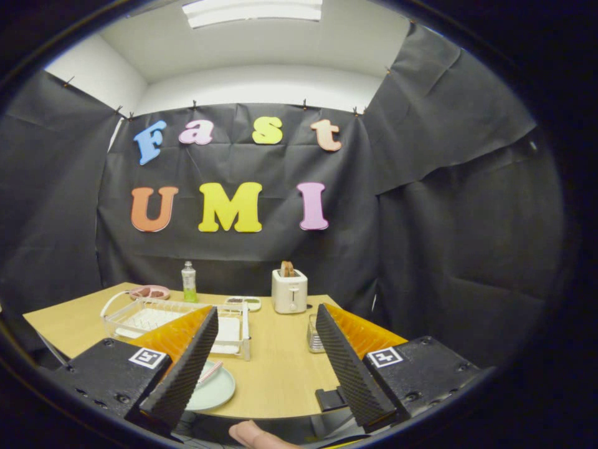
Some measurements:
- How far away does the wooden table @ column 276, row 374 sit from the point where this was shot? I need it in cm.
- 31.9 cm
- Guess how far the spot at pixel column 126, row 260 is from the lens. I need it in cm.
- 84.3 cm
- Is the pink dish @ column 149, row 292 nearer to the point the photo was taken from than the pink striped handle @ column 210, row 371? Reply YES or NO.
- NO
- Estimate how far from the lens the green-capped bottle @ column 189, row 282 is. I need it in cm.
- 72.6 cm
